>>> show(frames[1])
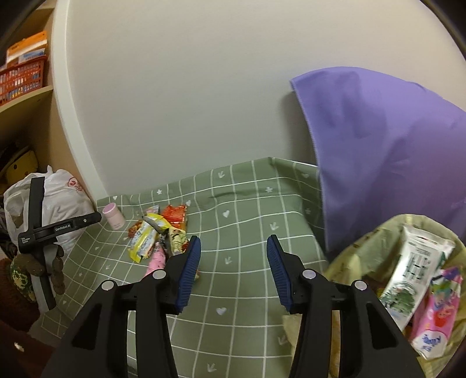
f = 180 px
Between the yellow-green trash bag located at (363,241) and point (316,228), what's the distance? about 6.2 inches
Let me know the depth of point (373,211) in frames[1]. about 9.5 inches
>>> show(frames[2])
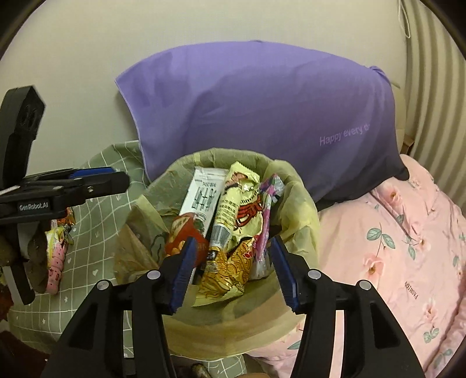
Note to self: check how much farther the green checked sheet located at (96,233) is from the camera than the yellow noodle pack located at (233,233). about 5.8 inches
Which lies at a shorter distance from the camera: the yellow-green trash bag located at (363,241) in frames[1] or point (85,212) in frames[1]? the yellow-green trash bag located at (363,241) in frames[1]
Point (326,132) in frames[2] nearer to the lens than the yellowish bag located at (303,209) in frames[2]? no
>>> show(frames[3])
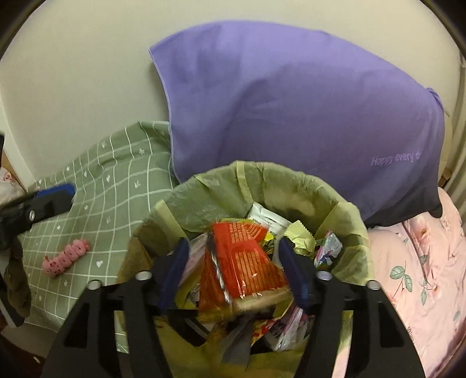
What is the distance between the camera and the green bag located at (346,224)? about 4.8 inches
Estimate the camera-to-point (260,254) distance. about 4.8 inches
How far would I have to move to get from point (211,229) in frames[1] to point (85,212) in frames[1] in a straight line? about 14.6 inches
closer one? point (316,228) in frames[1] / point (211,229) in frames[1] point (316,228) in frames[1]
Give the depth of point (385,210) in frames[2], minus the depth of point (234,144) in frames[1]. 6.5 inches
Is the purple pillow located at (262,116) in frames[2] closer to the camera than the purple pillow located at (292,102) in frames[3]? no
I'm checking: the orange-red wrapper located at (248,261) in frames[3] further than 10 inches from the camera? no
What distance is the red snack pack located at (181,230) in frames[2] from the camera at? about 7.5 inches
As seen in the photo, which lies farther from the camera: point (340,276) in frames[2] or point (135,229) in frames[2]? point (340,276) in frames[2]
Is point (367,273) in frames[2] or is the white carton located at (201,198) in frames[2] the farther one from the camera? point (367,273) in frames[2]
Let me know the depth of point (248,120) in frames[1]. about 13.6 inches
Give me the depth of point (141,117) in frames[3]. about 13.5 inches
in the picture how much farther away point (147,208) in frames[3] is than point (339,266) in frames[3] about 6.9 inches
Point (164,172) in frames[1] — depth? about 17.0 inches
